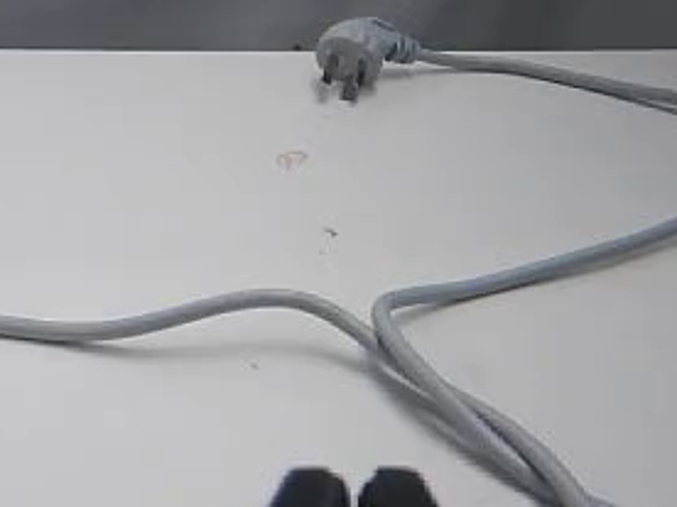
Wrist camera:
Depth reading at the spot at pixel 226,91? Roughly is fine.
63 cm
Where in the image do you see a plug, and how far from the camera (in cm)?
361,52, 62 cm
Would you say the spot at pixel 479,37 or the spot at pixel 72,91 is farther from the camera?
the spot at pixel 479,37
